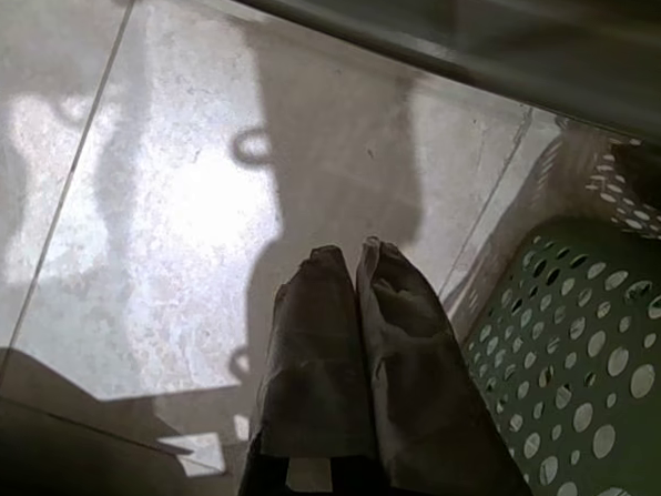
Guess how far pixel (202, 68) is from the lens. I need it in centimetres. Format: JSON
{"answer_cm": 58.6}
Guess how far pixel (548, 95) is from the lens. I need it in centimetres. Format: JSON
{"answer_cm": 27.8}
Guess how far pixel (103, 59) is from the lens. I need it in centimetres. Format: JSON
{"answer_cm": 57.2}
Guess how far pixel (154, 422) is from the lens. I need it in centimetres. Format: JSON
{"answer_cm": 65.5}
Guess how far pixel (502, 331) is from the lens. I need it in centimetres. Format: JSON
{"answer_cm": 59.1}
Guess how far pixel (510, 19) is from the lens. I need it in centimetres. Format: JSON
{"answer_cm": 26.7}
